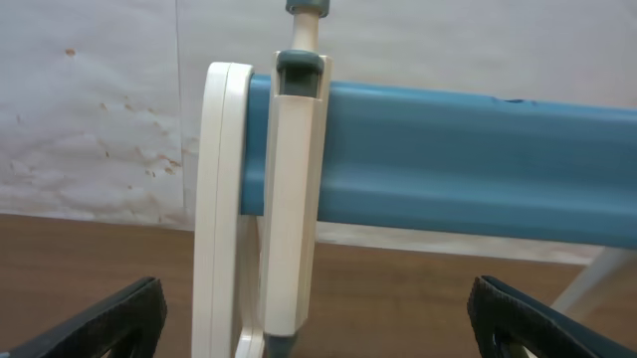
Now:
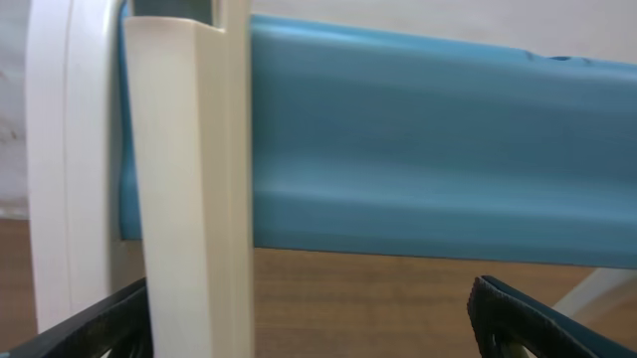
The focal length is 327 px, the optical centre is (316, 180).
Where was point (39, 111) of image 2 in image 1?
[206, 141]
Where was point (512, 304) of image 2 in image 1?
on the gripper
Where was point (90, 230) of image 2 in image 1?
[227, 211]
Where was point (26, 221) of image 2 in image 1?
[109, 223]
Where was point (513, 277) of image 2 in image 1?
[534, 284]
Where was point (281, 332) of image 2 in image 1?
[321, 320]
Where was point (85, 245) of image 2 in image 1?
[224, 220]
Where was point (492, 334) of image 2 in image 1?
on the gripper
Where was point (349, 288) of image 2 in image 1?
[380, 287]
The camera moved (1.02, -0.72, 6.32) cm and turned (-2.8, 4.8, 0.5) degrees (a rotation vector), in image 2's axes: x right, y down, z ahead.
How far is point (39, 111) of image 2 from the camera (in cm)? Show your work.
Match in image 1: (206, 141)
Lens distortion: small
Without the rotation = (206, 141) rotated by (2.8, -4.8, -0.5) degrees = (173, 124)
Disparity in x = 173 − 39 = 134 px
Pixels from centre = 173 − 316 = -143 px
Depth = (focal length × move right − pixels from centre × move ahead) / disparity = (327 × 1.02 − (-143) × 6.32) / 134 = (333.54 − (-903.76)) / 134 = 1237.3 / 134 = 9.2 cm
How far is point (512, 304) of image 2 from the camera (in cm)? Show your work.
Match in image 1: it moves with the camera, so can't triangulate
Depth by eye ≈ 7.9 cm
